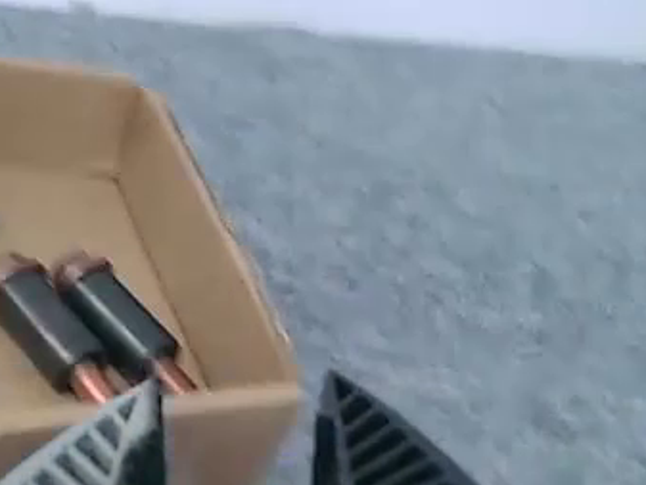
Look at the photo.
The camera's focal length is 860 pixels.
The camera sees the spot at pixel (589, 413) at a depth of 28.9 centimetres.
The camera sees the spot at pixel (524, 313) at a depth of 32.1 centimetres.
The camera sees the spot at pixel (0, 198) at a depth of 28.8 centimetres.
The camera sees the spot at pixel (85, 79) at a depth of 28.9 centimetres.
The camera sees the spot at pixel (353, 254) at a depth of 31.5 centimetres.
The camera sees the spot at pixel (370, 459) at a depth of 10.7 centimetres.
